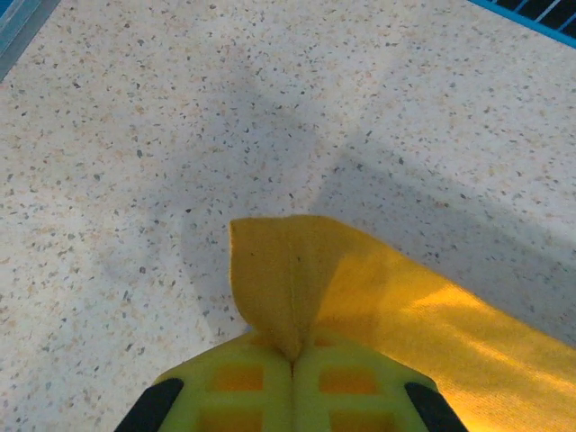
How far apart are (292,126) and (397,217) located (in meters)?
0.084

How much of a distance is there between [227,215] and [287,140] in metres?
0.058

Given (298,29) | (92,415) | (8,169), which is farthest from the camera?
(298,29)

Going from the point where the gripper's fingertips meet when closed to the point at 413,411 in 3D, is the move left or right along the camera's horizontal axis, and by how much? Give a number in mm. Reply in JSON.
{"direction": "right", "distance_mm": 18}

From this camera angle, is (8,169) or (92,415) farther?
(8,169)

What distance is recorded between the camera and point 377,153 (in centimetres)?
21.7

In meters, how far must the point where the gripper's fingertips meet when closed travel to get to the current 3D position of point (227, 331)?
0.101

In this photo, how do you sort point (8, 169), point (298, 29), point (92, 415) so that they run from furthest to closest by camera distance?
point (298, 29) → point (8, 169) → point (92, 415)

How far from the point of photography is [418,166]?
0.218 meters

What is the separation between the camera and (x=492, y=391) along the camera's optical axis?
0.639 feet

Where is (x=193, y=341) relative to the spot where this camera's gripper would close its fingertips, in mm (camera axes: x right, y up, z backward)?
(-51, -31, -89)

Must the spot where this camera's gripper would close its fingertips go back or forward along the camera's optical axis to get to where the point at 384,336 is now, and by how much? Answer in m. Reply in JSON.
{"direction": "forward", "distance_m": 0.097}

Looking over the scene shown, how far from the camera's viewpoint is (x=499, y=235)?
8.44 inches

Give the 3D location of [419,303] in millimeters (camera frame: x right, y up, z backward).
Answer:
(73, -49, -194)

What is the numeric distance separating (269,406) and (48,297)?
171 mm

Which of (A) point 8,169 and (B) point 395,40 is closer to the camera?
(A) point 8,169

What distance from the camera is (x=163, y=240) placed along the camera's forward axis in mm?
191

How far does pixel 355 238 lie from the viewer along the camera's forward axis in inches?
7.64

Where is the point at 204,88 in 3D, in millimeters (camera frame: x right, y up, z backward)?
(-51, 78, -214)

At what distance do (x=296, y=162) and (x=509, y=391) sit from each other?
17.8 cm

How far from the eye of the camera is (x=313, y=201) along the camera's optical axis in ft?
0.675

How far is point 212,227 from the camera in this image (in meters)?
0.196

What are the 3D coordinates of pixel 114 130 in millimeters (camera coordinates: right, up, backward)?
(-101, 50, -202)

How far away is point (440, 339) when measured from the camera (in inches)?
7.70

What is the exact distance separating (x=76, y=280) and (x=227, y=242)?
80mm

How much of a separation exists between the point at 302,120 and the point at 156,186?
96 millimetres

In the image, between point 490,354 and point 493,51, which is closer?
point 490,354
